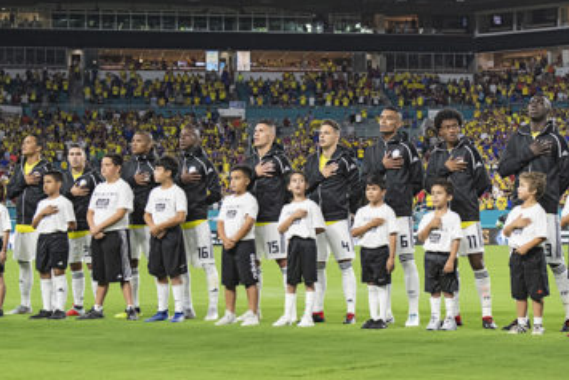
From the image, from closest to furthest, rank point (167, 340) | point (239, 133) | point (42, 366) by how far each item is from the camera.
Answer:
point (42, 366), point (167, 340), point (239, 133)

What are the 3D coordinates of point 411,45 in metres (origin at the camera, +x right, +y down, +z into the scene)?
(7.18, -8.19, 67.57)

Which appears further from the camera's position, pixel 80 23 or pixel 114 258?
pixel 80 23

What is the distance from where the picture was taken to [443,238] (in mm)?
13176

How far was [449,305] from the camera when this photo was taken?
13.1m

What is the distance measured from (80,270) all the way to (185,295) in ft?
6.58

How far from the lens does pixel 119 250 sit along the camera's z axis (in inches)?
604

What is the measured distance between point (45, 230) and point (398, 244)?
4671 mm

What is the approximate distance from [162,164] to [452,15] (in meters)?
55.6

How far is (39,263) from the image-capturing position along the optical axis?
15.7 meters

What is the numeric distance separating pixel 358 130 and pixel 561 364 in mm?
49089

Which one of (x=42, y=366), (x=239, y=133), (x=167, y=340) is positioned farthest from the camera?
(x=239, y=133)

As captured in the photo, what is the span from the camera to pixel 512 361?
399 inches

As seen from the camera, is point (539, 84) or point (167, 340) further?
point (539, 84)

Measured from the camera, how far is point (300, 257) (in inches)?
553

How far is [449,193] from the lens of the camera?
13.2 m

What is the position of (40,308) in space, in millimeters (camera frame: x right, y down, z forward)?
(-3463, 1691, 17257)

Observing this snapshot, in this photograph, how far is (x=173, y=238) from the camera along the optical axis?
590 inches

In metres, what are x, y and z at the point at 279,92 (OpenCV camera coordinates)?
(-0.25, -5.15, 63.10)

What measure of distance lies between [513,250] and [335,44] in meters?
55.6

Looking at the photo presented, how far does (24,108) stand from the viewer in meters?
60.4

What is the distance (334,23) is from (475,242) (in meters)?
55.8
